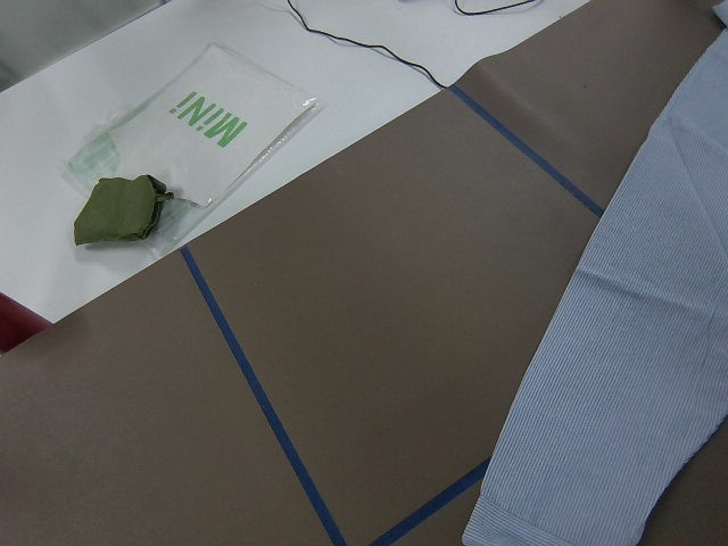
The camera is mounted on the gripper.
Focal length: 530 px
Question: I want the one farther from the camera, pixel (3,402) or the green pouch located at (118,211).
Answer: The green pouch located at (118,211)

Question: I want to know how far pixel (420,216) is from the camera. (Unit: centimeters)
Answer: 60.5 centimeters

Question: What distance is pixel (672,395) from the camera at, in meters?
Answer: 0.465 meters

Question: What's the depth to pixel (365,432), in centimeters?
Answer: 49.7 centimeters

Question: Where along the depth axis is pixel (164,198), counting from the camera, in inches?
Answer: 31.9 inches

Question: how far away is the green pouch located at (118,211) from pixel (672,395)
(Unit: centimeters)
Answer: 74.7 centimeters

